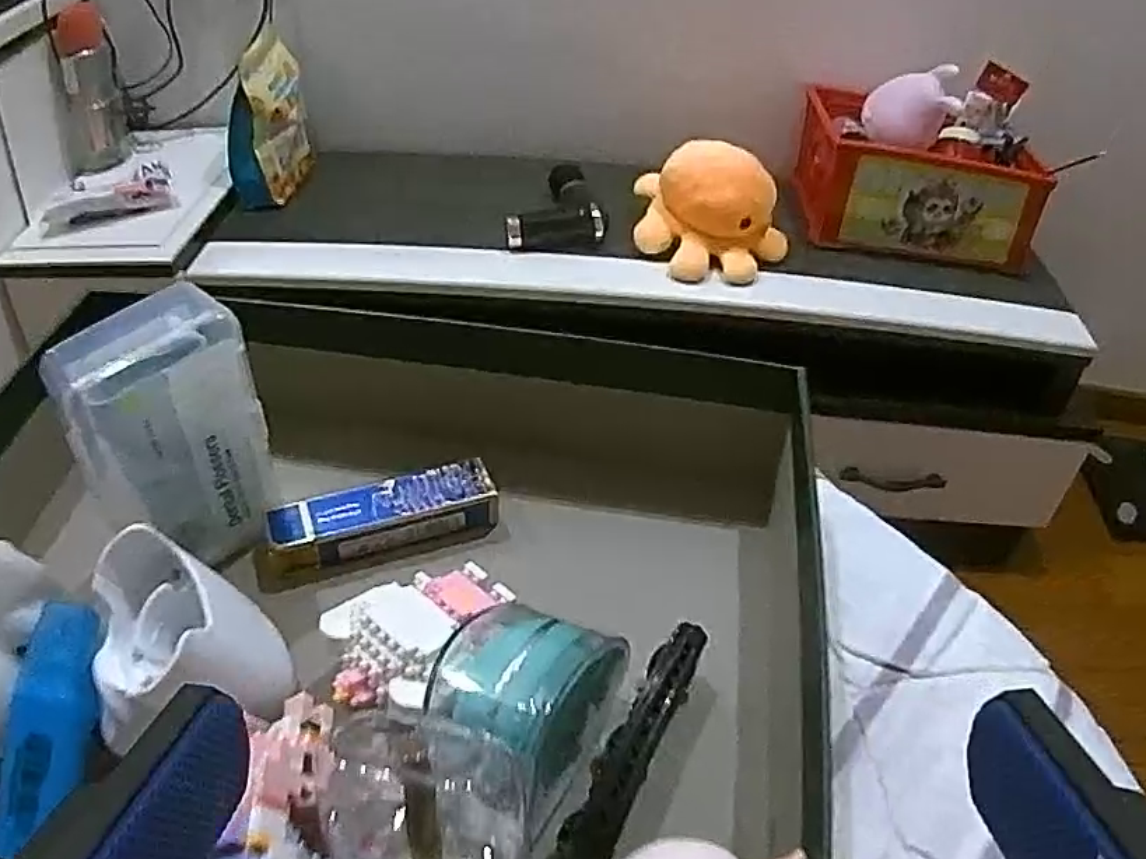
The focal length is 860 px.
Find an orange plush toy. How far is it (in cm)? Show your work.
Position in the image: (715, 192)
Edges: (647, 211), (773, 211)
Apparent size = 773 - 647 = 126 px
True size: about 15.5 cm
Distance = focal length * true size / apparent size = 860 * 15.5 / 126 = 105.8 cm
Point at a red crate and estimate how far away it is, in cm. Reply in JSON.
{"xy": [949, 204], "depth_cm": 105.3}
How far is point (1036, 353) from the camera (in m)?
1.006
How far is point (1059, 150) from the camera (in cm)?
119.4
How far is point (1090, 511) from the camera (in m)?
1.330
